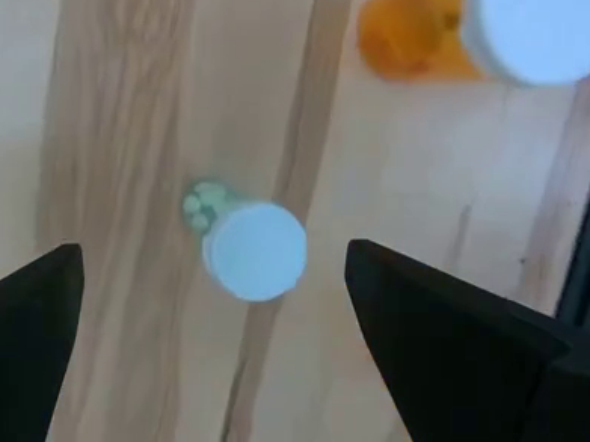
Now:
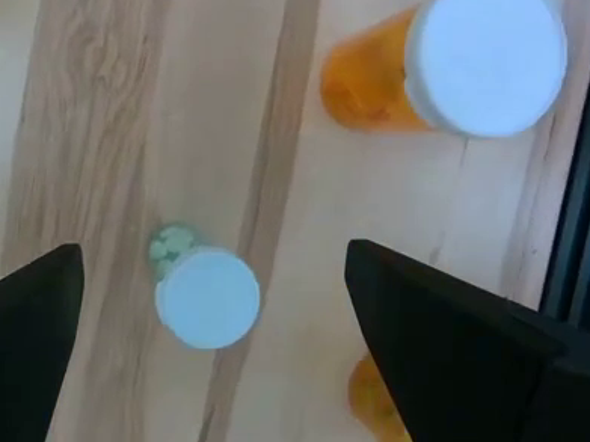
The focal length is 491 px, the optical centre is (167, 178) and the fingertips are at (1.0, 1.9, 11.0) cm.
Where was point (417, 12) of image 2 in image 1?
out of view
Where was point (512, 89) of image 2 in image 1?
[576, 34]
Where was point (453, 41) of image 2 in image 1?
out of view
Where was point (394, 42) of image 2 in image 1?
out of view
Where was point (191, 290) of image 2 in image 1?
[242, 241]
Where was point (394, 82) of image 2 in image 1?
[438, 30]
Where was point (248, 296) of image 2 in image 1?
[295, 245]
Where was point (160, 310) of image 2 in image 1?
[207, 260]
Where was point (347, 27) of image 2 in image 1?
out of view
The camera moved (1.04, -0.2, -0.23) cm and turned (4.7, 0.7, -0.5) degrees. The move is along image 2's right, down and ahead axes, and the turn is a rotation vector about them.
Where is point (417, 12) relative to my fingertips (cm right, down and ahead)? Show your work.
In image 1: out of view, so can't triangulate
Estimated depth ≈ 12.8 cm
Right of the camera = (x − centre x) × depth / focal length = (417 − 167) × 12.8 / 491 = 6.5 cm
Down from the camera = (y − centre y) × depth / focal length = (12 − 178) × 12.8 / 491 = -4.3 cm
From the fingertips = (right, down, depth) − fingertips = (6.5, -4.3, 12.8) − (1.0, 1.9, 11.0) = (5.5, -6.2, 1.8) cm
Would closing now pinch that exact spot? no
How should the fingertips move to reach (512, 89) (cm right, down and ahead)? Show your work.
In image 1: (576, 34)
Lens distortion: small
Corrected for the turn = (576, 34) rotated by (-4.7, -0.7, 0.5) degrees = (559, 81)
Parallax in x = 559 − 512 = 47 px
Pixels from centre = 559 − 167 = 392 px
Depth = (focal length × move right − pixels from centre × move ahead) / parallax = (491 × 1.04 − 392 × (-0.23)) / 47 = (510.64 − (-90.16)) / 47 = 600.8 / 47 = 12.8 cm
Right of the camera = (x − centre x) × depth / focal length = (512 − 167) × 12.8 / 491 = 9.0 cm
Down from the camera = (y − centre y) × depth / focal length = (89 − 178) × 12.8 / 491 = -2.3 cm
From the fingertips = (right, down, depth) − fingertips = (9.0, -2.3, 12.8) − (1.0, 1.9, 11.0) = (8.0, -4.2, 1.8) cm
Would closing now pinch that exact spot? no
